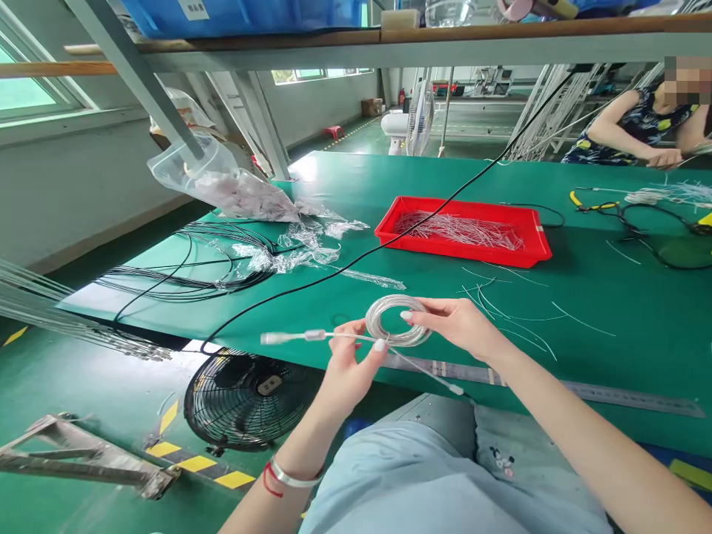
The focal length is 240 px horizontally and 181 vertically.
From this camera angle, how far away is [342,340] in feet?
0.956

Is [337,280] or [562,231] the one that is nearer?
[337,280]

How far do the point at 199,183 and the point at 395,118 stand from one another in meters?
1.071

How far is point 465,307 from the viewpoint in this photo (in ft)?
0.880

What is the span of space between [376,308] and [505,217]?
0.573m

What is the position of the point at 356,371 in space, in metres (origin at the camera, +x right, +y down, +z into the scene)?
(0.002, 0.142, 0.248)

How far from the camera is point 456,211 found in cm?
67.6

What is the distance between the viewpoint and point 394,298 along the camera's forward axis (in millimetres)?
282

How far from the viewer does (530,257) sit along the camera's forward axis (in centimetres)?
47.1

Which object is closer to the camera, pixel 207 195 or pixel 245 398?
pixel 207 195

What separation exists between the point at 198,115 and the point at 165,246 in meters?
0.459

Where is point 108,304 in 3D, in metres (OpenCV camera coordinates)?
(-0.479, 0.095, 0.499)

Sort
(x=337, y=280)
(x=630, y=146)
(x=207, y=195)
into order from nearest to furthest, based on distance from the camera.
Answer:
1. (x=337, y=280)
2. (x=207, y=195)
3. (x=630, y=146)

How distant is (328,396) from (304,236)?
482 mm

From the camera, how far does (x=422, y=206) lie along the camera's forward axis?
67.5 cm

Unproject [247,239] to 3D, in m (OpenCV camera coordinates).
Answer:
(-0.275, -0.094, 0.632)

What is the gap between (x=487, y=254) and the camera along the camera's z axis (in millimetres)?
490

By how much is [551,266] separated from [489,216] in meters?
0.236

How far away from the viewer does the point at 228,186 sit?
59.0 cm

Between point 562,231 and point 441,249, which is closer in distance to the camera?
point 441,249

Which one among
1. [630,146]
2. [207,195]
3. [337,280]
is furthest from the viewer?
[630,146]

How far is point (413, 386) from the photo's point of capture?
0.334 meters

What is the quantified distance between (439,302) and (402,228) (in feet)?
1.314
